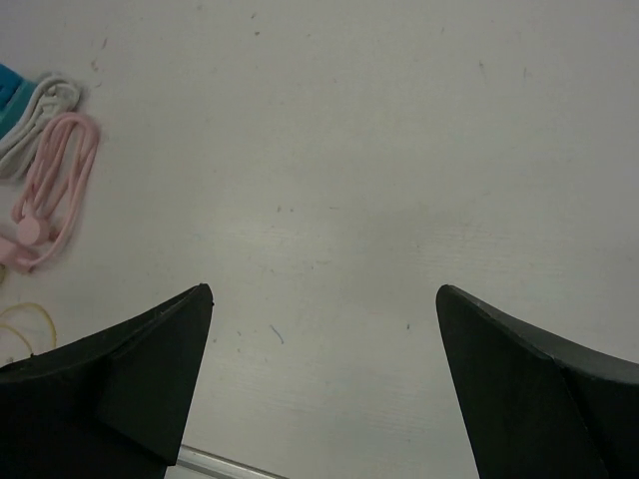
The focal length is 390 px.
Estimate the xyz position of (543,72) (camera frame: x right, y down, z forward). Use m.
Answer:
(0.206, -0.165, 0.369)

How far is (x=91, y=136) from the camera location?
0.530m

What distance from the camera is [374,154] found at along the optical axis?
0.408 m

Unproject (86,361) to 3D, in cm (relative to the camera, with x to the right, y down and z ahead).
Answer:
(-4.7, 2.2, 7.5)

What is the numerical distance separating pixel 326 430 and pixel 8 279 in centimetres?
49.7

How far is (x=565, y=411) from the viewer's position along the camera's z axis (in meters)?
0.068

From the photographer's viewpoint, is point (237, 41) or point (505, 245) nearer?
point (505, 245)

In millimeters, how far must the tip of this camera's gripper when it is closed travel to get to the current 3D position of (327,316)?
251

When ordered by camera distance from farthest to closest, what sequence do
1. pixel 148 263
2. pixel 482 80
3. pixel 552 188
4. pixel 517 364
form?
pixel 148 263
pixel 482 80
pixel 552 188
pixel 517 364

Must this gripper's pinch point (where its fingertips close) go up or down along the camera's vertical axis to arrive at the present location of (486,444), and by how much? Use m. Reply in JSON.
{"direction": "down", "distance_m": 0.035}

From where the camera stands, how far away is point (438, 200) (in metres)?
0.380

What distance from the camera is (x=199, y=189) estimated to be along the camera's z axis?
1.541 feet

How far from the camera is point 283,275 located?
1.368 ft

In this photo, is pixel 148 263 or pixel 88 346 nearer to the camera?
pixel 88 346

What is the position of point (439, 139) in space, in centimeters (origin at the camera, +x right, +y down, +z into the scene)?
(11.2, -10.6, 39.0)

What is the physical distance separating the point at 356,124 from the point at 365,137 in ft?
0.062

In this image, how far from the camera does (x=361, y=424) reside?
1.203 ft

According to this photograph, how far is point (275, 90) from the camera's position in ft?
1.509

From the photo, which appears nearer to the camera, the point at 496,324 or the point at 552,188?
the point at 496,324

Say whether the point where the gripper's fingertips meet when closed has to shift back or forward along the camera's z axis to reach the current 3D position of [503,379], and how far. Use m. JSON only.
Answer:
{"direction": "back", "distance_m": 0.057}

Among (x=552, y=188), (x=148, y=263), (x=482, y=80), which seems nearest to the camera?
(x=552, y=188)

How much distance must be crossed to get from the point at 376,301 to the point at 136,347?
0.307 m

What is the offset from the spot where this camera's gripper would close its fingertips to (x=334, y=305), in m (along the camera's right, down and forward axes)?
(0.009, 0.042, 0.245)

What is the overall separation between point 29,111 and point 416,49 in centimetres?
52.5

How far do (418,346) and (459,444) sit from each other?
0.291ft

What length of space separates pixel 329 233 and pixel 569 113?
25.0 centimetres

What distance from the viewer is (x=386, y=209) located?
1.294 feet
